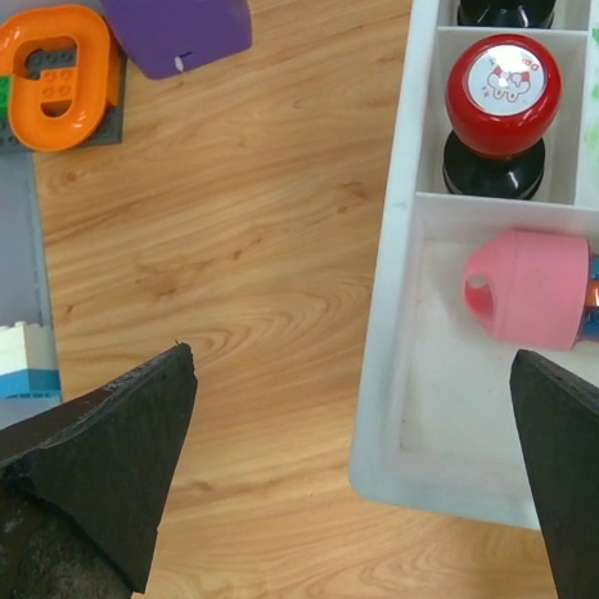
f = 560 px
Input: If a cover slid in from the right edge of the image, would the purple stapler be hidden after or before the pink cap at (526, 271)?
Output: After
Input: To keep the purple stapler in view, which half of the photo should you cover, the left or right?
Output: Right
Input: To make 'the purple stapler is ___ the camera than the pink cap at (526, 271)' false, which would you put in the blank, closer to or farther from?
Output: Closer to
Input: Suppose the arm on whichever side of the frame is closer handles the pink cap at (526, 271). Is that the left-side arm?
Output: No
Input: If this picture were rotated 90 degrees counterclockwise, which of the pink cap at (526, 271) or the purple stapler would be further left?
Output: The purple stapler
